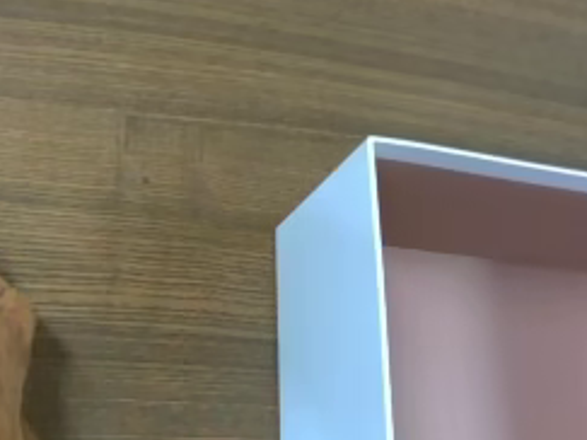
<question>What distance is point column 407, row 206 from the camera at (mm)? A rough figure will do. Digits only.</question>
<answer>346</answer>
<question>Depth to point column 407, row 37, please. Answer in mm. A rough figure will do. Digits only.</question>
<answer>454</answer>
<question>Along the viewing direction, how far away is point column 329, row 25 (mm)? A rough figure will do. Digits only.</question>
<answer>436</answer>
